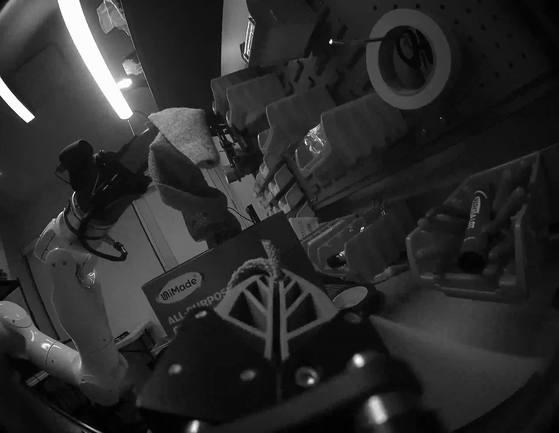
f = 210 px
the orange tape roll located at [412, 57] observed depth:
0.228 m.
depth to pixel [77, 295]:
0.288 m.
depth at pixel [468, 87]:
0.200 m.
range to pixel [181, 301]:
0.219 m.
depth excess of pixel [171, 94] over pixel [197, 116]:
0.568 m.
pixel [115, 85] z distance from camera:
0.763 m.
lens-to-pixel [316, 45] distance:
0.378 m.
